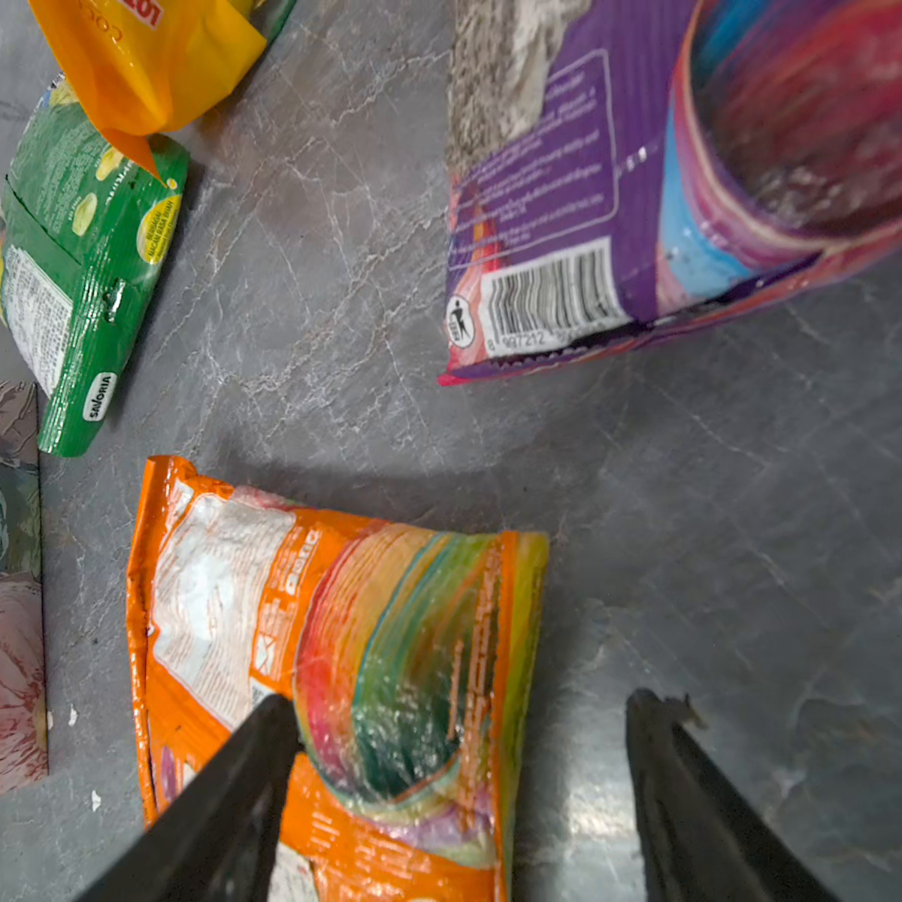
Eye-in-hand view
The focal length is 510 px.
Suppose someone stood far beyond both objects, looking straight back toward the camera. Which would be farther from them, the green packet at <87, 214> or the orange multicoloured packet at <373, 618>?
Answer: The orange multicoloured packet
So that the arms' paths don't cross, which object should the left-hand arm in the image handle, the green packet at <87, 214> or the orange multicoloured packet at <373, 618>?
Answer: The green packet
Should a hand pushing the green packet at <87, 214> toward the gripper rest on its left side, camera's view?
Answer: Yes
Would the orange multicoloured packet at <373, 618> need a longer hook than the green packet at <87, 214> to pull it in to the camera?
Answer: No
In a y-up frame laid over the photo, is the y component of the offset vector from the orange multicoloured packet at <373, 618> toward the green packet at <87, 214> positive or negative?
Answer: Positive
